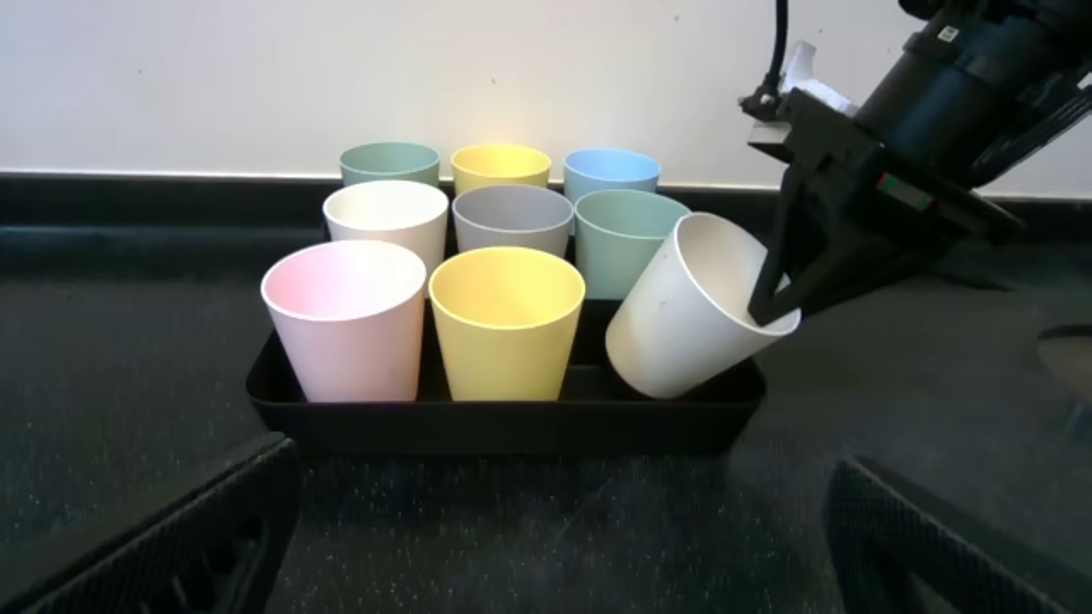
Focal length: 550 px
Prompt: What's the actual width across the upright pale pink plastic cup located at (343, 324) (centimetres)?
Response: 6.6cm.

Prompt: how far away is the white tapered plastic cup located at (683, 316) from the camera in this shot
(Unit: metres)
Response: 0.246m.

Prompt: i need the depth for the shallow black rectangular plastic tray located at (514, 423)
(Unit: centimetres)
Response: 27.2cm.

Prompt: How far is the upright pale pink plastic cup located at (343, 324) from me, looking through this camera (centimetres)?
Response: 23.7cm.

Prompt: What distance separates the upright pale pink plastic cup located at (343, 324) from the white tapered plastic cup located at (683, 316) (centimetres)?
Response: 14.8cm.

